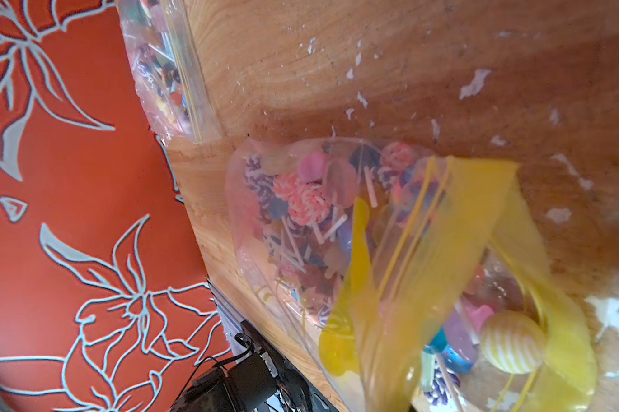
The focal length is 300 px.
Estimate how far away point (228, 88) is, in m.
0.266
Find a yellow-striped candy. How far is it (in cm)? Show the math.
Location: (511, 335)
Edges: (506, 372), (518, 313)
Size in pixels = sqrt((518 - 506)^2 + (372 - 313)^2) = 60 px
Physical size: about 2.3 cm
Distance from the camera = focal length * physical size / size in pixels = 300 * 2.3 / 60 = 11.5 cm
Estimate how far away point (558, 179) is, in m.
0.096
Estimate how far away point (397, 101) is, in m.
0.134
